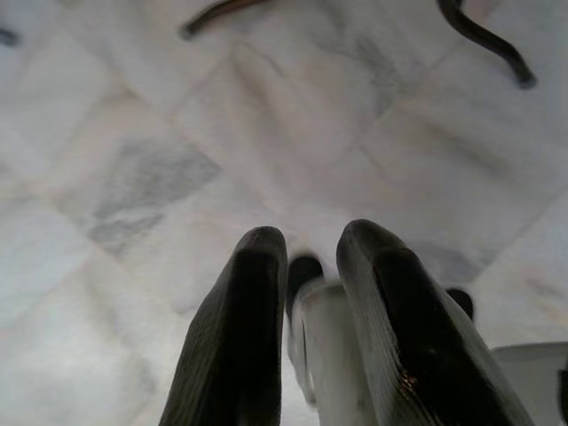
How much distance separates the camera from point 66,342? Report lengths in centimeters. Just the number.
64.9
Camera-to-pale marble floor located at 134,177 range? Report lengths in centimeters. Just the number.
66.4
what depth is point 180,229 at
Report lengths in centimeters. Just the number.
65.6
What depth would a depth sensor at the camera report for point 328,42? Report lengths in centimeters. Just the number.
68.6
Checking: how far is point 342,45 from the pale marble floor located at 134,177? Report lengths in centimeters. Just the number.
46.3
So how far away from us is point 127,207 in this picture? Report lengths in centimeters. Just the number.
66.1
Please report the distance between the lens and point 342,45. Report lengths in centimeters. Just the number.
68.5
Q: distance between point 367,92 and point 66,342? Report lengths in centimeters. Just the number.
71.7
